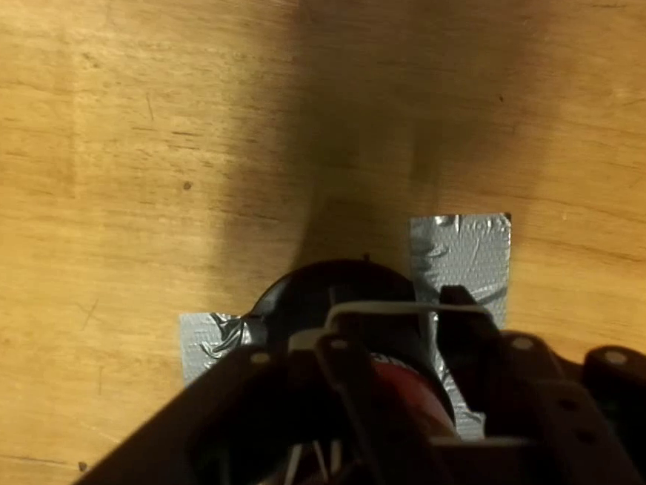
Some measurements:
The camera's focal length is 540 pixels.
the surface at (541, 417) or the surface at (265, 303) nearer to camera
The surface at (541, 417)
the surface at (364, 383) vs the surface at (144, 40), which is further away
The surface at (144, 40)
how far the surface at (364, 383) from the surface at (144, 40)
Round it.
19 cm
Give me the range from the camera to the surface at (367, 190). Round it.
26 cm
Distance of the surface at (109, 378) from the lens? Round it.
28 cm
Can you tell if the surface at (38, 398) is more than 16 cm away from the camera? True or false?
True
